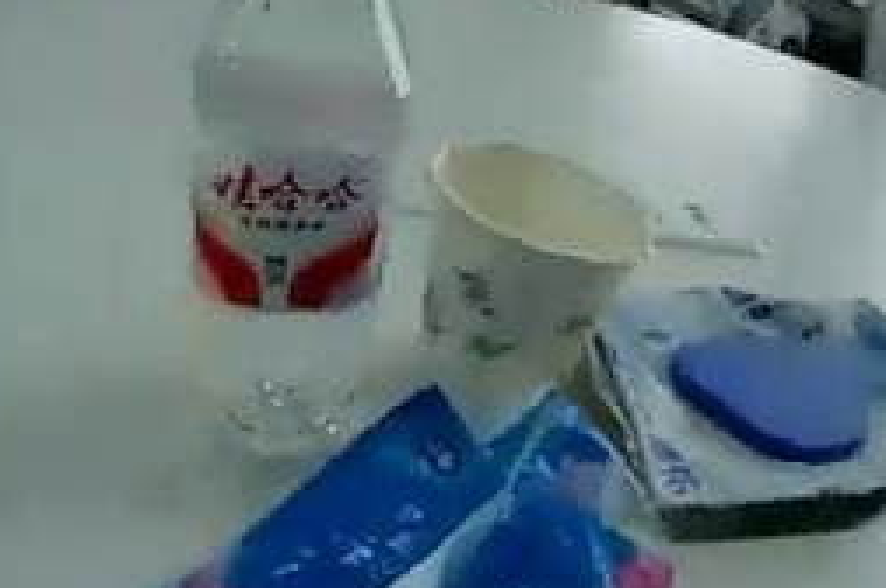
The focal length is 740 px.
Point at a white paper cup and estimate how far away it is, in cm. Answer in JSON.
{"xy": [516, 257], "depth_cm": 22.3}
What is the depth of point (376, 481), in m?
0.194
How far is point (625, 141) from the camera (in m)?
0.455
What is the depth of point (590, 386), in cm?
28.6
